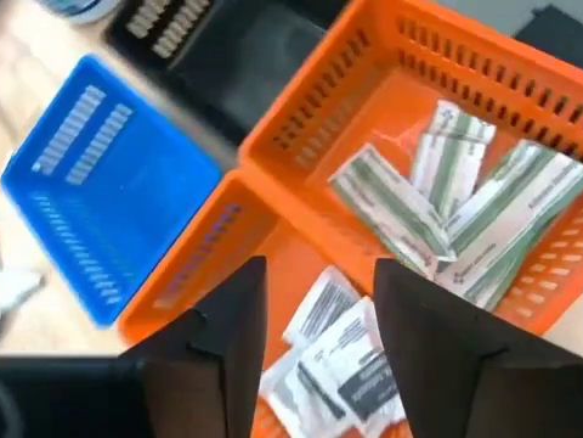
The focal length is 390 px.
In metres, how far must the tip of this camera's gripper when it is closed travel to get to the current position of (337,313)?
0.11

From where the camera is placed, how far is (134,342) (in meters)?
0.21

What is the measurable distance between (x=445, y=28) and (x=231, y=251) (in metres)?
0.16

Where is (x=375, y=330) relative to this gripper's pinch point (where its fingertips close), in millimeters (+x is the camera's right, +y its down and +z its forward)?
(34, 38, 93)

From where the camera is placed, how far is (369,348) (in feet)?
0.66

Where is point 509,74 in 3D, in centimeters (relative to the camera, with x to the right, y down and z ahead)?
(9.6, -6.4, 17.5)

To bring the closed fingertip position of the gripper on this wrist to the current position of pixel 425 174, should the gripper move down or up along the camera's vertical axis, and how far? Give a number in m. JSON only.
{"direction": "up", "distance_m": 0.043}

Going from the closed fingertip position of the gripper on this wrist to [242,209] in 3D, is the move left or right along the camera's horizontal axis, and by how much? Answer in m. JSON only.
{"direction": "left", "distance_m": 0.036}

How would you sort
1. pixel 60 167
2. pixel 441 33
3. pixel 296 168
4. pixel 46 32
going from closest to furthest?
pixel 441 33
pixel 296 168
pixel 60 167
pixel 46 32

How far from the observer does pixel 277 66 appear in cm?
28.2

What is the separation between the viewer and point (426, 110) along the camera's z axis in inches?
8.85

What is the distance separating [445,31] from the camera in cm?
18.1

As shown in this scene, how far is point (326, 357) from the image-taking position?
209 mm

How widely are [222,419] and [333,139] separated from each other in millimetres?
195

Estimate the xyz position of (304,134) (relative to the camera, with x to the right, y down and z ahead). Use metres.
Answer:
(0.007, -0.047, 0.221)

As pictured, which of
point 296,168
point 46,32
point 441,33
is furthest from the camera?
point 46,32

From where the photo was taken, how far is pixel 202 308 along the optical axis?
74 millimetres

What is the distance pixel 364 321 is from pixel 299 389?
0.05 meters

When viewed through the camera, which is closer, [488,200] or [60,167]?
[488,200]

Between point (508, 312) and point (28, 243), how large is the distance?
358mm

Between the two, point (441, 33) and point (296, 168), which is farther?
point (296, 168)

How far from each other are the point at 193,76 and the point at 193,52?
0.02m

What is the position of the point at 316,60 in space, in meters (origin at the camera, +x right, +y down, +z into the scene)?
(0.012, -0.078, 0.194)

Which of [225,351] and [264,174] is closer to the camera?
[225,351]

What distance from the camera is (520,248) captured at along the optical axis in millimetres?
190

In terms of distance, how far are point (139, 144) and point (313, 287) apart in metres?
0.18

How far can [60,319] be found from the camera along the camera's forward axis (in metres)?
0.30
